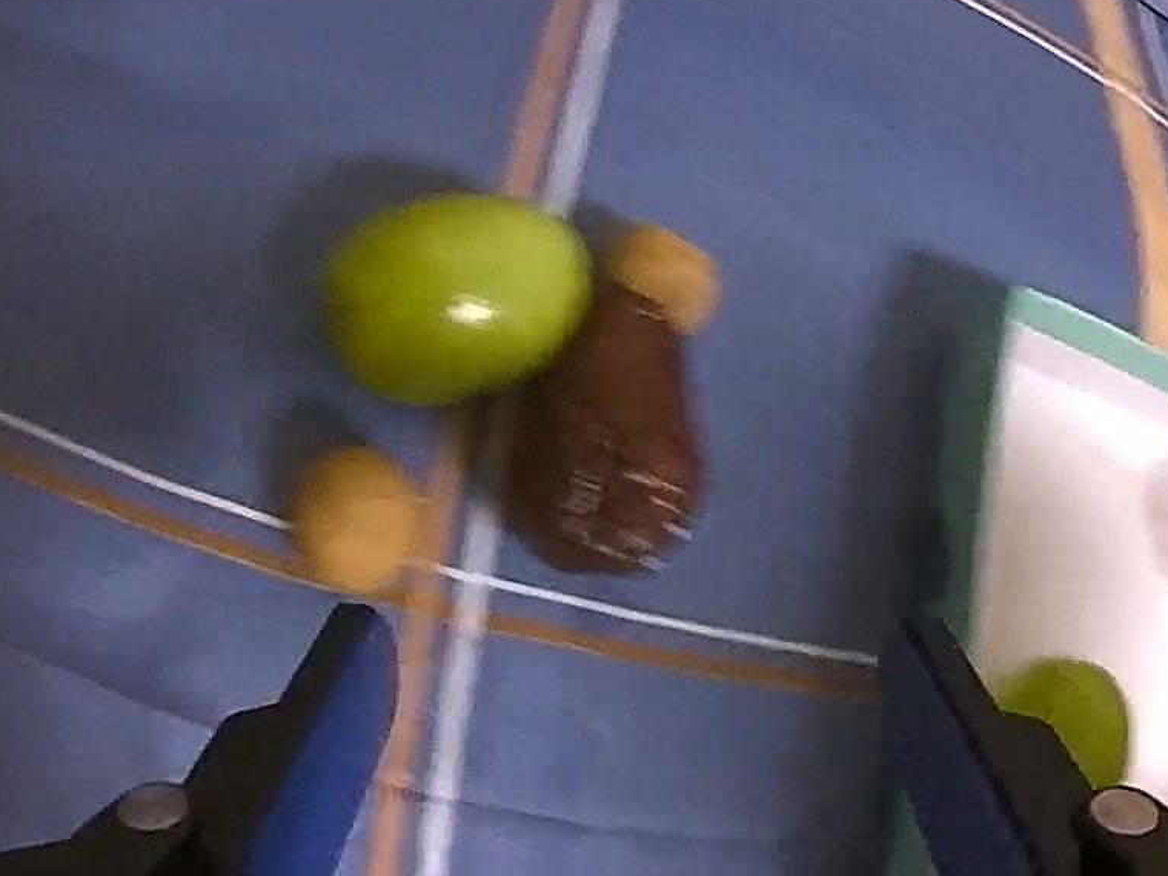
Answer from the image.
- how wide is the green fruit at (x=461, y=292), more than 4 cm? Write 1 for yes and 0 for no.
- 1
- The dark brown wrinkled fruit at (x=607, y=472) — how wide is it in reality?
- about 3.3 cm
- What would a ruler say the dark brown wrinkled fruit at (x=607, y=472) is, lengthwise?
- about 5.6 cm
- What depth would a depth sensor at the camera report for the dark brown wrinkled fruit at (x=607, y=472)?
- about 17.0 cm
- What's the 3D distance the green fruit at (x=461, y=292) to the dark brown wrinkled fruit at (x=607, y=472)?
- about 4.2 cm
